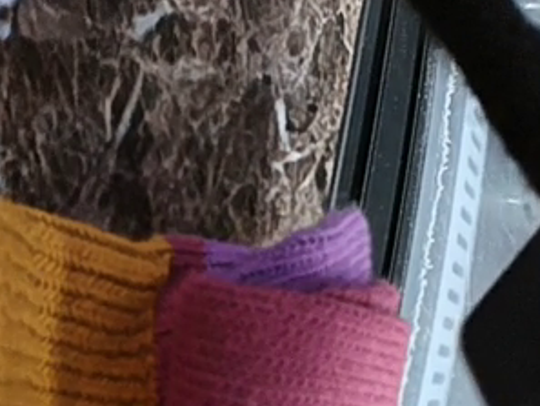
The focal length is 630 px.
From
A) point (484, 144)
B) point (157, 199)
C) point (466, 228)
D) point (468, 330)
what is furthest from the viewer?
point (484, 144)

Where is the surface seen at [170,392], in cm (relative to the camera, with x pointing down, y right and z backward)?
(2.4, -1.3, -7.6)

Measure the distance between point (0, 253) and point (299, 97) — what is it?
85 millimetres

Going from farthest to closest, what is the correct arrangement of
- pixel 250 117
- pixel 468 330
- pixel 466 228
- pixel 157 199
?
pixel 466 228
pixel 250 117
pixel 157 199
pixel 468 330

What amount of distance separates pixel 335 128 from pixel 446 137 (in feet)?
0.24

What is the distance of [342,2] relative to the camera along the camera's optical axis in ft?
0.51

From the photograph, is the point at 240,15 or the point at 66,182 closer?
the point at 66,182

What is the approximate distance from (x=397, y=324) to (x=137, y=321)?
0.115 ft

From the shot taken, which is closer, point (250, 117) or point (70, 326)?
point (70, 326)

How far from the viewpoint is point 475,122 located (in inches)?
9.81

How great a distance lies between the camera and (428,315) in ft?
0.70

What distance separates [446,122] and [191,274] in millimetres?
157

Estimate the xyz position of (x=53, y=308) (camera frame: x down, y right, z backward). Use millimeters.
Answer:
(13, -27, -74)

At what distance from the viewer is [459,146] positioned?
0.23 metres

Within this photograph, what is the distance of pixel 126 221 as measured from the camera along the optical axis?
0.321 feet

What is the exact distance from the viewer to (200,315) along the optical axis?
7.5cm

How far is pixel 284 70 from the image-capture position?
0.13m

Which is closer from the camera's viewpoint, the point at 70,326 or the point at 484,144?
the point at 70,326

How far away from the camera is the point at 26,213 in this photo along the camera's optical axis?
0.07m

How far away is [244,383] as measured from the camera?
0.237ft

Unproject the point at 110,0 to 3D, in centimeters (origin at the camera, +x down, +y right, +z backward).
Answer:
(-3.2, -2.4, -9.2)
